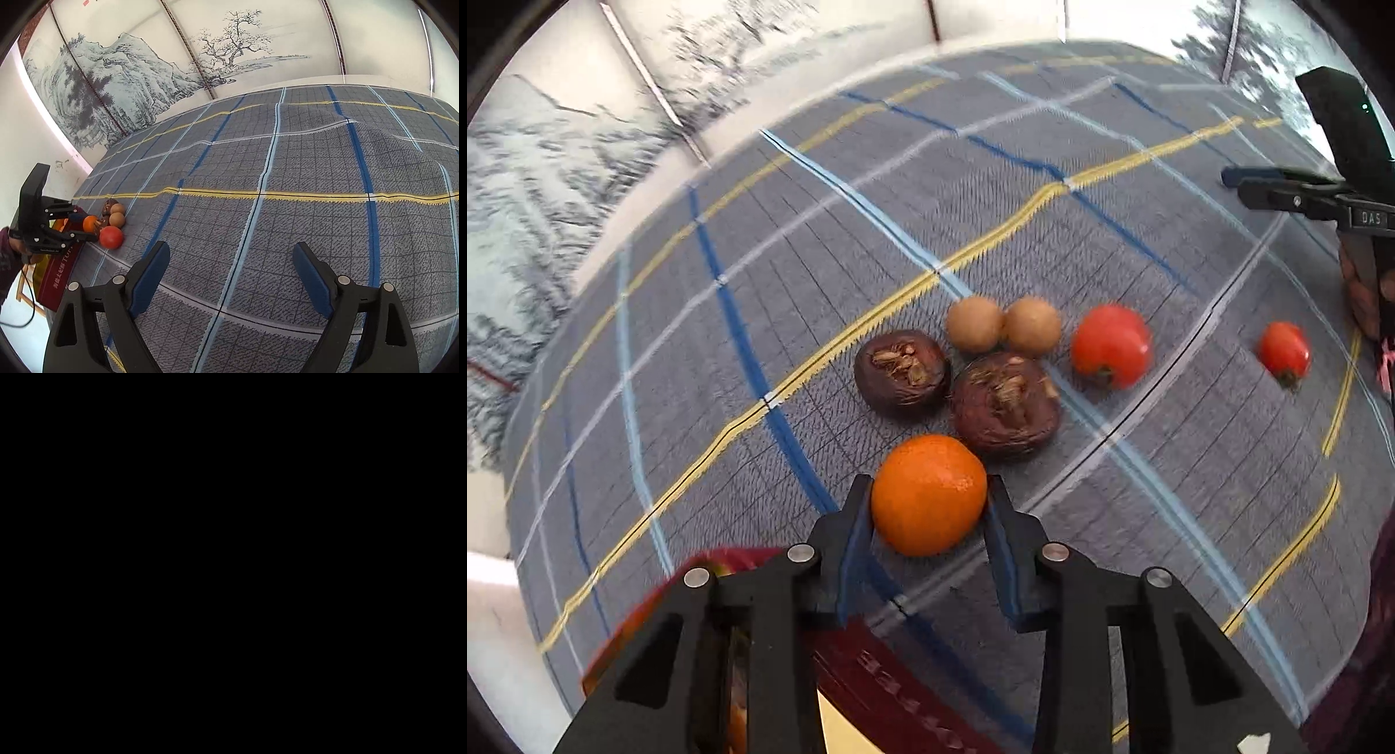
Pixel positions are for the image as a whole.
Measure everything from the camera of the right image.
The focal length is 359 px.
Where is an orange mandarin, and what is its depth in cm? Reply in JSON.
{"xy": [928, 493], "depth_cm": 9.7}
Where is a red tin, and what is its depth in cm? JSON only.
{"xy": [885, 690], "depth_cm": 8.6}
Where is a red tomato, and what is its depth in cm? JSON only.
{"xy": [1111, 345], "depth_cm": 11.7}
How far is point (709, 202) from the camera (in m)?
0.26
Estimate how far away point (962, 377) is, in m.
0.13
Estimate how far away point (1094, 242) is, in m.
0.16
